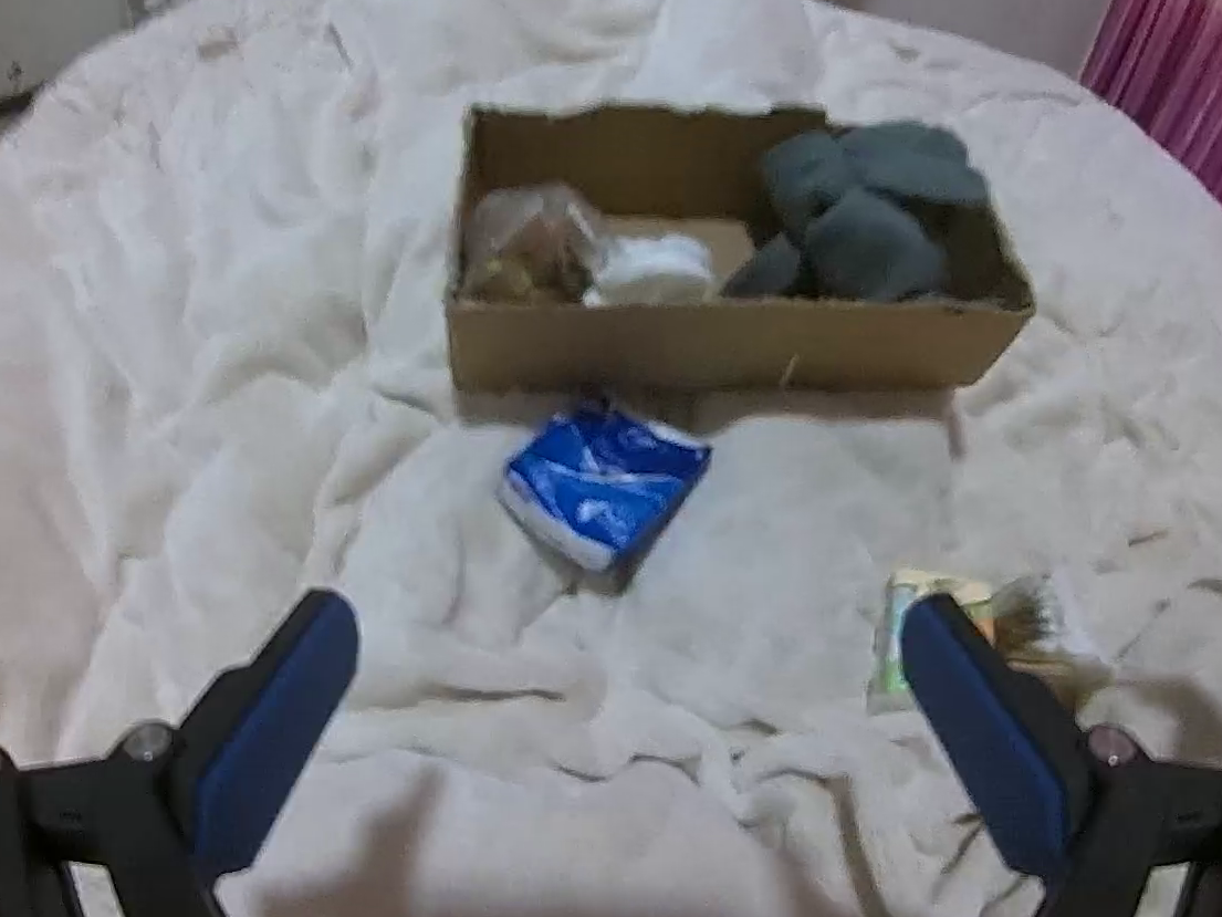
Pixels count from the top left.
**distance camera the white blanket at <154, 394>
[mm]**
Approximately 299mm.

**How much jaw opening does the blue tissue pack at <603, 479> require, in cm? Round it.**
Approximately 6cm.

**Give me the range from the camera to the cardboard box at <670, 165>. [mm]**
Approximately 328mm.

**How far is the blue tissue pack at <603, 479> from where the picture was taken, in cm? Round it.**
Approximately 25cm.

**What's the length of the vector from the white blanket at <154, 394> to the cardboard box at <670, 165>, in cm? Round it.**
Approximately 30cm.

